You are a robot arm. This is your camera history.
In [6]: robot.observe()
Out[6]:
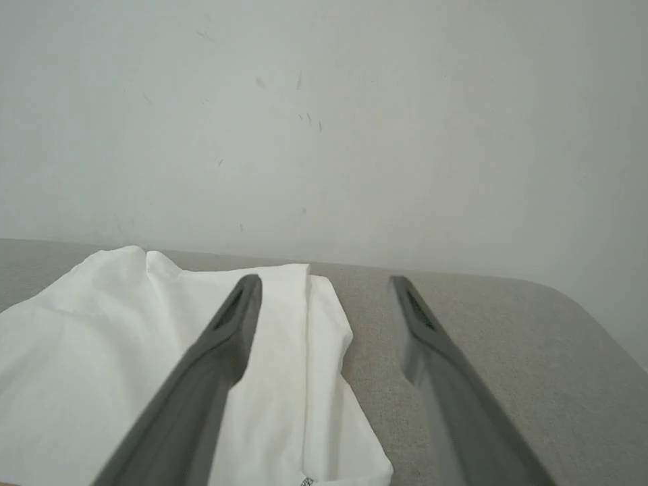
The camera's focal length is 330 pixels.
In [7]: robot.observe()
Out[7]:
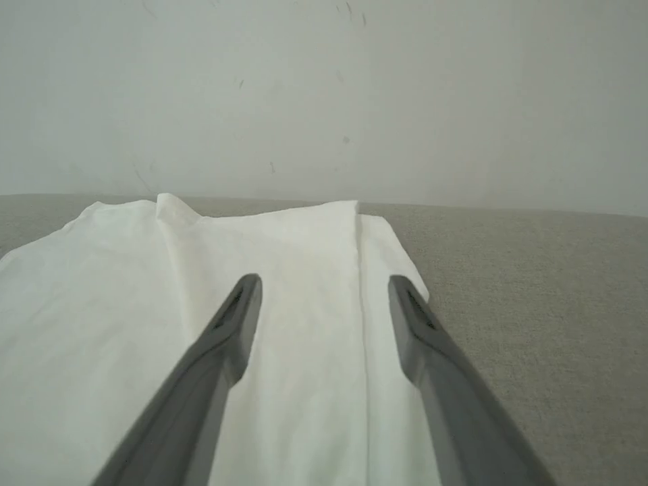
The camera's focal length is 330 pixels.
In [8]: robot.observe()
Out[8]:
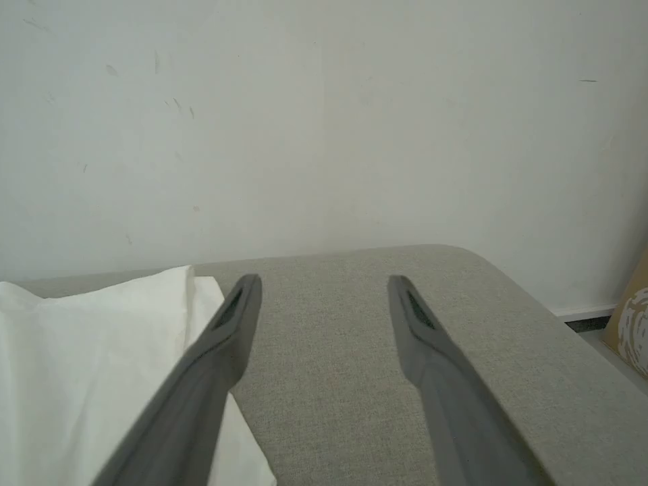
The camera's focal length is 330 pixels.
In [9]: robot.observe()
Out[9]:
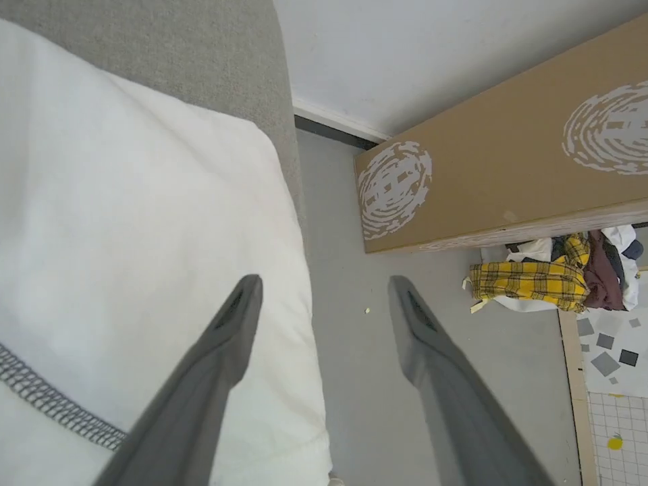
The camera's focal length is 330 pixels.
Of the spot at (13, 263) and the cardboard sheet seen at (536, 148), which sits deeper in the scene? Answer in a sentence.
Of the spot at (13, 263) and the cardboard sheet seen at (536, 148), the more remote from the camera is the cardboard sheet seen at (536, 148).
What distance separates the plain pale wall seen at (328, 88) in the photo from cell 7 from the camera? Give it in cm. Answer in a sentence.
The z-distance from the camera to the plain pale wall seen at (328, 88) in the photo from cell 7 is 46.0cm.
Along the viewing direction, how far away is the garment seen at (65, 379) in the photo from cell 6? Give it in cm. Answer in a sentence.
The garment seen at (65, 379) in the photo from cell 6 has a depth from the camera of 28.5cm.
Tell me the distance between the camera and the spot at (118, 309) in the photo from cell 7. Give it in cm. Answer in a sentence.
The spot at (118, 309) in the photo from cell 7 is at a depth of 25.2cm.
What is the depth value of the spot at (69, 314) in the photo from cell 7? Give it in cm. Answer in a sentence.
From the look of it, the spot at (69, 314) in the photo from cell 7 is 25.0cm from the camera.
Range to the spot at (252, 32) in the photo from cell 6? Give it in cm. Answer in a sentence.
The depth of the spot at (252, 32) in the photo from cell 6 is 49.2cm.
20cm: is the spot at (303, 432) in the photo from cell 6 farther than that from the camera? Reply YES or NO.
YES
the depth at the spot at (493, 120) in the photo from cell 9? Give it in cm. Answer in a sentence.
The range from the camera to the spot at (493, 120) in the photo from cell 9 is 50.9cm.
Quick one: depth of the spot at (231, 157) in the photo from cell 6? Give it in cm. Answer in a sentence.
Along the camera's viewing axis, the spot at (231, 157) in the photo from cell 6 is 58.8cm out.
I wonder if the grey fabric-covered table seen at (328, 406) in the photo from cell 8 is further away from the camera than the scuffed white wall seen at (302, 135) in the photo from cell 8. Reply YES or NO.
NO
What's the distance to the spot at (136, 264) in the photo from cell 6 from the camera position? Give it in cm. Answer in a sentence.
The distance between the camera and the spot at (136, 264) in the photo from cell 6 comes out to 45.2cm.
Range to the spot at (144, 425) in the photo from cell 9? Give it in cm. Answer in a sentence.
In camera coordinates, the spot at (144, 425) in the photo from cell 9 has a depth of 6.0cm.
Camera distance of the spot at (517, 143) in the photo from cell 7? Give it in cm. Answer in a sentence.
From the look of it, the spot at (517, 143) in the photo from cell 7 is 45.3cm from the camera.
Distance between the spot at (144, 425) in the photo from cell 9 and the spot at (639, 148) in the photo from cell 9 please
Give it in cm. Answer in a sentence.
The estimated distance from the spot at (639, 148) in the photo from cell 9 to the spot at (144, 425) in the photo from cell 9 is 50.7cm.
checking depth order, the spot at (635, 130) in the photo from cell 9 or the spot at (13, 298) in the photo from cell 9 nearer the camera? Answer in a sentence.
In the comparison between the spot at (635, 130) in the photo from cell 9 and the spot at (13, 298) in the photo from cell 9, the closer to the camera is the spot at (13, 298) in the photo from cell 9.
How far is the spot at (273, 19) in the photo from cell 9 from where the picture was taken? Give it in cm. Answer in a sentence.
The camera sees the spot at (273, 19) in the photo from cell 9 at a depth of 29.2cm.
